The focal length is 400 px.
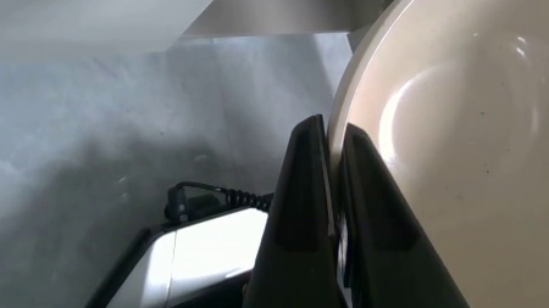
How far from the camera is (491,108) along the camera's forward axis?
16.3 centimetres

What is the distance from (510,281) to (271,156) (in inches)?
27.78

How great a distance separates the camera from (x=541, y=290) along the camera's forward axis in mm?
149

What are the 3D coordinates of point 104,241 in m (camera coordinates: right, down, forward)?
(-0.296, 0.153, 0.714)

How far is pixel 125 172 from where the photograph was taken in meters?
0.721

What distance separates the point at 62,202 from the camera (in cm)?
67.9

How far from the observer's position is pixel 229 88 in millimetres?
800

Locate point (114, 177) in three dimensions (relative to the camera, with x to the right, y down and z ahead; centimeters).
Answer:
(-27.9, 4.0, 71.3)

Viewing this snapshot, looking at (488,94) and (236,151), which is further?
(236,151)

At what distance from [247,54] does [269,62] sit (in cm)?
5.1

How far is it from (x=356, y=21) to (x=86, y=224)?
621mm

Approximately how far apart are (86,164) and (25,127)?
4.15 inches

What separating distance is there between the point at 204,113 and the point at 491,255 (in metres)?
0.670

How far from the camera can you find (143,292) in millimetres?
508

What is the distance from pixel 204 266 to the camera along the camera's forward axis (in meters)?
0.541

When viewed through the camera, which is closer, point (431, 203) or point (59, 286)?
point (431, 203)

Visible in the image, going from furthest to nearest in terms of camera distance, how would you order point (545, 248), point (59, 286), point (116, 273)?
point (59, 286) → point (116, 273) → point (545, 248)

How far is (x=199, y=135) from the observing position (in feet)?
2.552

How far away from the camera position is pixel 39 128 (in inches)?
25.85

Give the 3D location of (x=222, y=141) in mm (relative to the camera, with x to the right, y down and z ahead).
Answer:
(-101, -25, 801)

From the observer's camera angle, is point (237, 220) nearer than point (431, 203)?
No

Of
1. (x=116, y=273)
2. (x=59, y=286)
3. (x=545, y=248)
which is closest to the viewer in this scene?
(x=545, y=248)

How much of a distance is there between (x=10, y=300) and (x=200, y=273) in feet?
1.151
